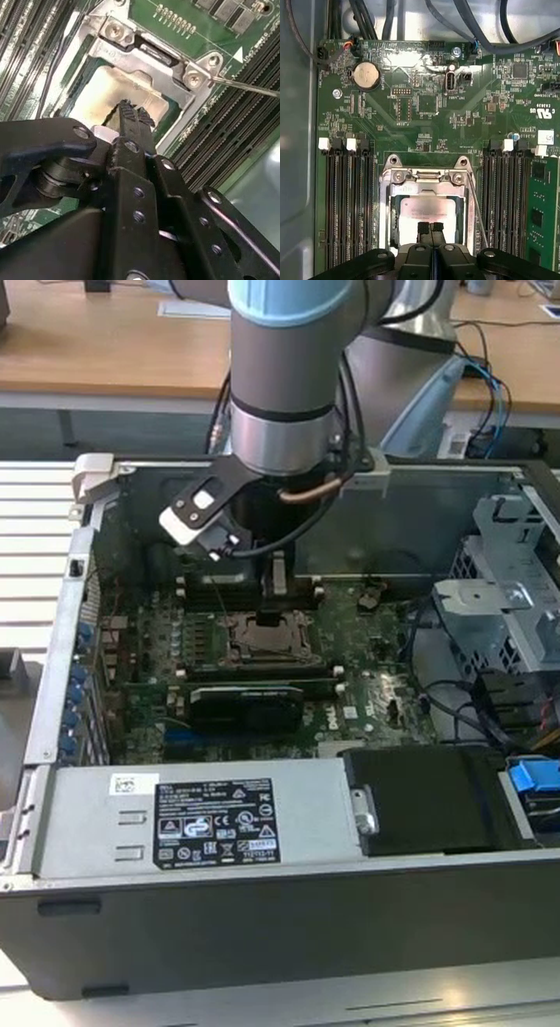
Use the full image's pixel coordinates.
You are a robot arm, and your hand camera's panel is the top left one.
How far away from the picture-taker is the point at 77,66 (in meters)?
0.164

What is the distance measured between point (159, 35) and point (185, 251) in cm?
11.0

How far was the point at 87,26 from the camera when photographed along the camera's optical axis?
6.15 inches

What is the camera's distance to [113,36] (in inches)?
6.15

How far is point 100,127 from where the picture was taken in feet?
0.449

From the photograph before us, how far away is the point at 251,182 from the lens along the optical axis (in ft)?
0.675

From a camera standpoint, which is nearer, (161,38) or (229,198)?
(161,38)

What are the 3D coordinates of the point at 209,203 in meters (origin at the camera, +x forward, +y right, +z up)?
(0.116, 0.023, -0.022)

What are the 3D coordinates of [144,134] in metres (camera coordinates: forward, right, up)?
(0.147, 0.002, 0.002)

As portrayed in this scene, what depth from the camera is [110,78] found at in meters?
0.165

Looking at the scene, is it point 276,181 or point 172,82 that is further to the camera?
point 276,181

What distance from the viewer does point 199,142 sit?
0.195m

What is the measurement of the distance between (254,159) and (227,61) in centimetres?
6.5

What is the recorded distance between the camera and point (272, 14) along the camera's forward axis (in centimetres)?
16.5

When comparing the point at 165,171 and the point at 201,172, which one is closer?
the point at 165,171

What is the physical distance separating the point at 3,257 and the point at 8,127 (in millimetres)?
43

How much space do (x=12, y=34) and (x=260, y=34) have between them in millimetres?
120

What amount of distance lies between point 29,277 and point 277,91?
0.162 metres

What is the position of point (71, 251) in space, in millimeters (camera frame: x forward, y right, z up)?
(70, -15, -24)

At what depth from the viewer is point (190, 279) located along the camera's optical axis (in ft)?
0.263

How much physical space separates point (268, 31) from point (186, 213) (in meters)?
0.114

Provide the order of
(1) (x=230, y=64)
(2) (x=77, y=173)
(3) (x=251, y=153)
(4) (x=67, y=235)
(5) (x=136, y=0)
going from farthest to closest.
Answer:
(3) (x=251, y=153)
(1) (x=230, y=64)
(5) (x=136, y=0)
(2) (x=77, y=173)
(4) (x=67, y=235)

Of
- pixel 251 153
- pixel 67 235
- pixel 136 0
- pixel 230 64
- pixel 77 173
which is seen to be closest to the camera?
pixel 67 235
